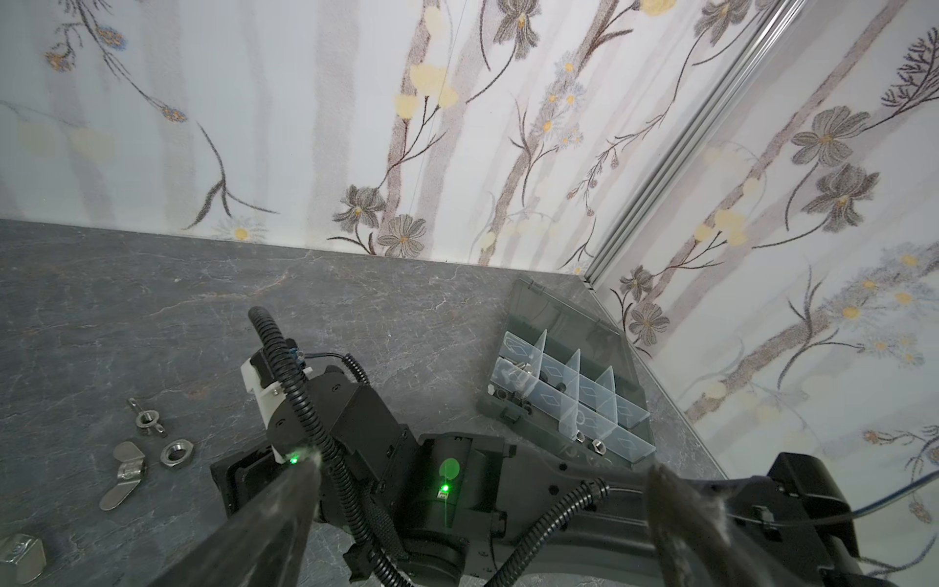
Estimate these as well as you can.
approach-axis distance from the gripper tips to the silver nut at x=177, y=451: 17.3 cm
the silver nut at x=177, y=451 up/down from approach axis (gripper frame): down 20.1 cm
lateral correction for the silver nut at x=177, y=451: left
